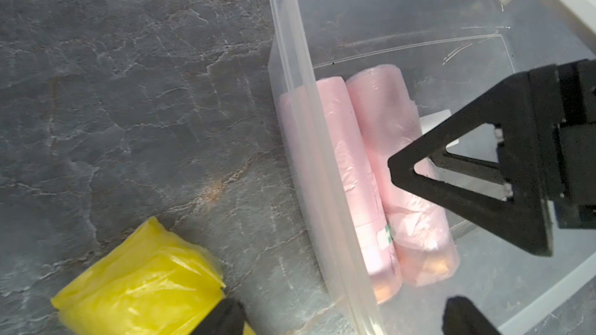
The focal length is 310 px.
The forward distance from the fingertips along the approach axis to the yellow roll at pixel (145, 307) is 2.6 cm.
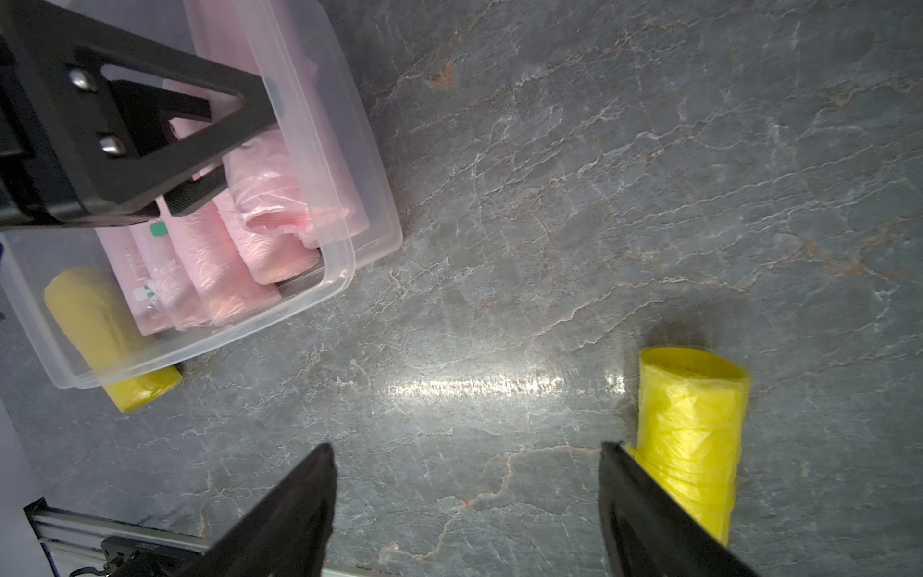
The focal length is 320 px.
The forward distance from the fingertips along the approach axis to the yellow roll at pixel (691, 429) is 5.6 cm.
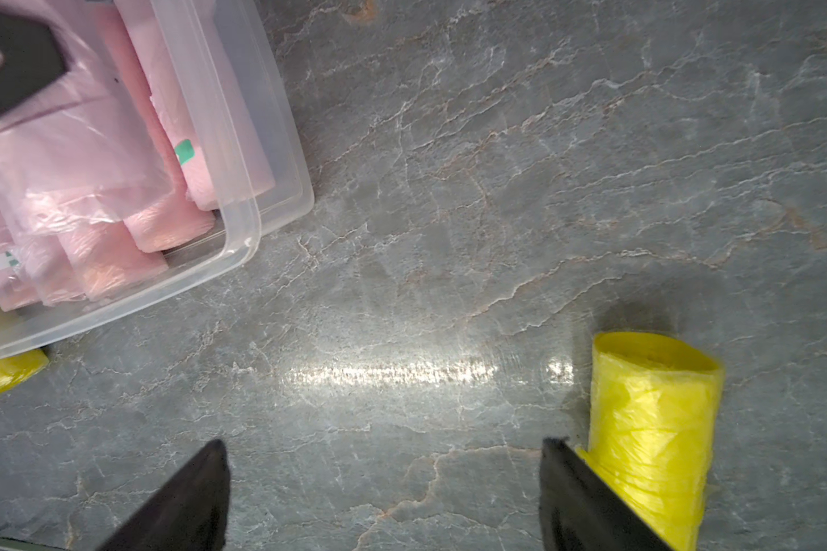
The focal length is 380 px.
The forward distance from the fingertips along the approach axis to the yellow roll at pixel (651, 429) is 5.6 cm.
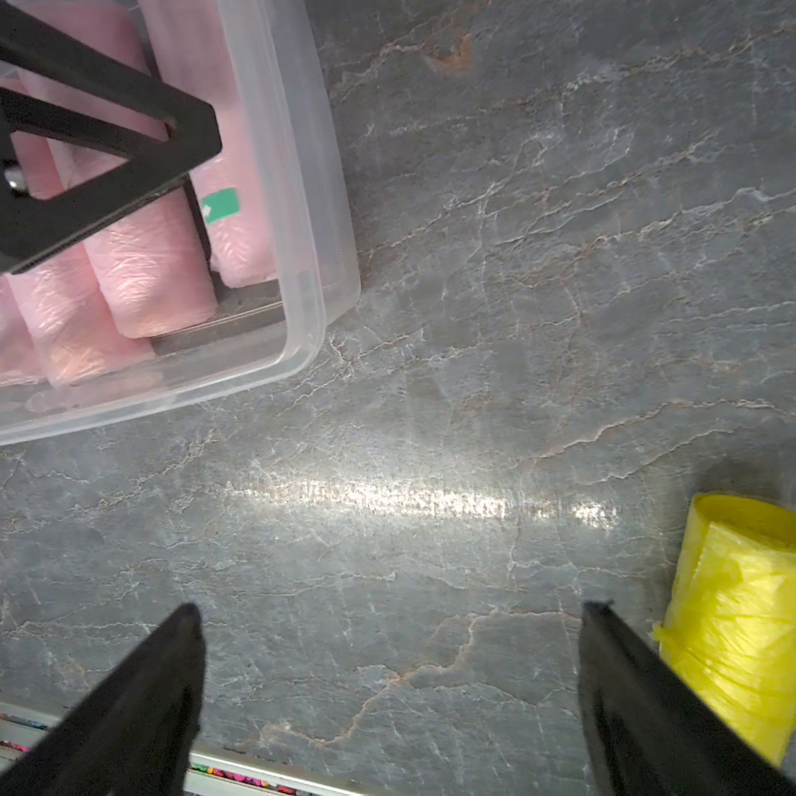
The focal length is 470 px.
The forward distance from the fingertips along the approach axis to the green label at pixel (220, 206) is 13.3 cm.
